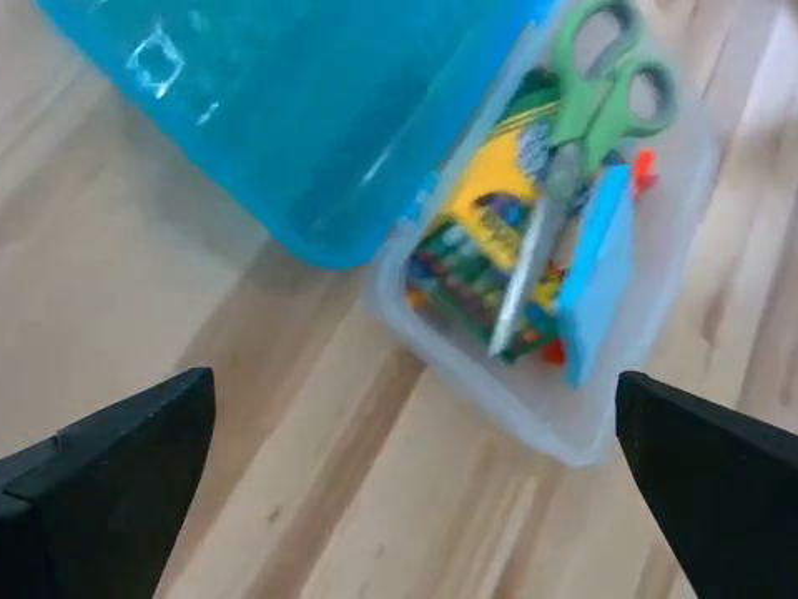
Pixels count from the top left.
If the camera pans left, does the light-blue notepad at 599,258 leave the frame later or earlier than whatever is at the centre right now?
earlier

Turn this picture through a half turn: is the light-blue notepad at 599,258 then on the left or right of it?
left

